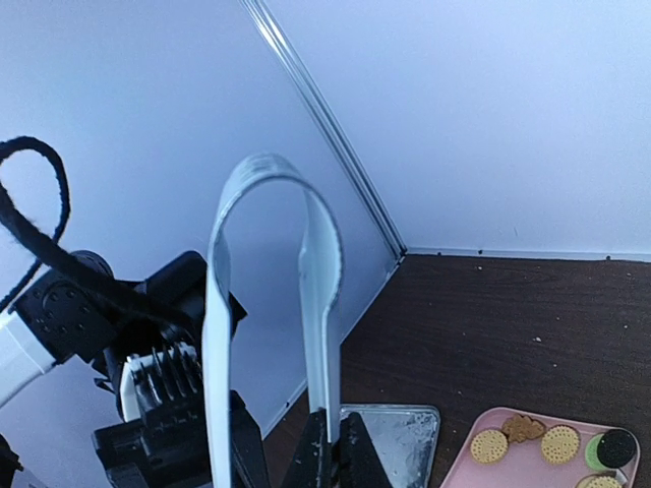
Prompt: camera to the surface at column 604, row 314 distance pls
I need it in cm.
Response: 38.9 centimetres

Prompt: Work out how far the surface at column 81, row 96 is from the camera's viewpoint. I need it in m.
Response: 0.402 metres

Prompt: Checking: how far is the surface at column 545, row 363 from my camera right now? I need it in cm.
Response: 39.7 centimetres

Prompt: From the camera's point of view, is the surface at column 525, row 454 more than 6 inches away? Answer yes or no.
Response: yes

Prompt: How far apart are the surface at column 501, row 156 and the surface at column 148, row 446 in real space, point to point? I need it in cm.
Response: 59.0 centimetres

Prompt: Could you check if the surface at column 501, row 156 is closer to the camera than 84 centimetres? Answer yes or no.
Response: yes

